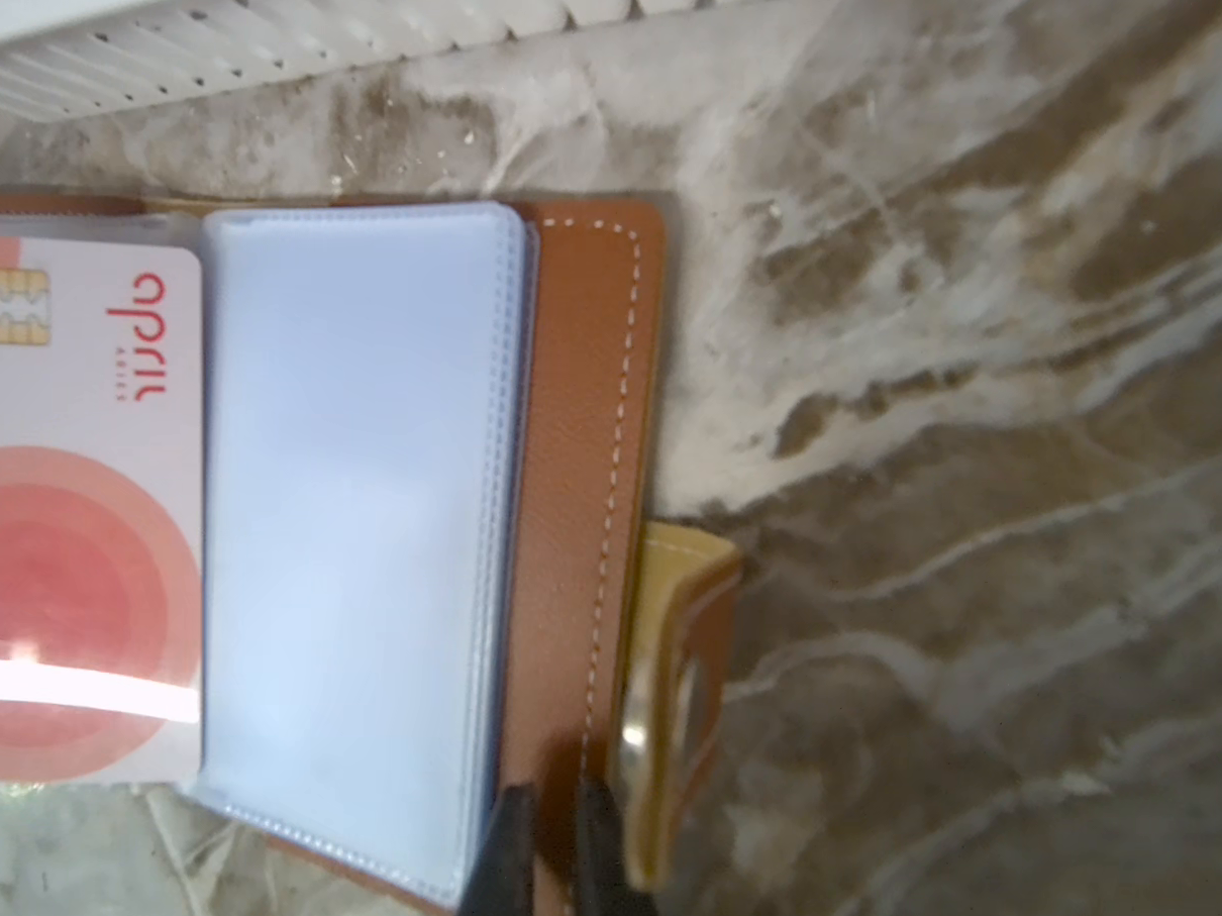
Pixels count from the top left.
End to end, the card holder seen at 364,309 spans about 95 millimetres.
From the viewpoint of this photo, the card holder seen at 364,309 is 104 millimetres away.
